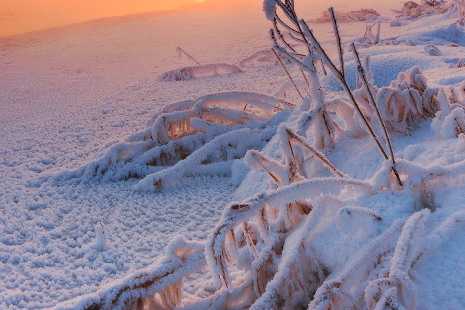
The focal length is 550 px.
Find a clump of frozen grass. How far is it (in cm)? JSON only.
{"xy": [188, 140], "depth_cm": 172.2}
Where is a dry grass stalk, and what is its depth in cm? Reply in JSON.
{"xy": [112, 306], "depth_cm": 92.8}
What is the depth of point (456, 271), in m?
0.80
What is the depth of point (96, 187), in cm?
156.5
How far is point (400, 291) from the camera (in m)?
0.76
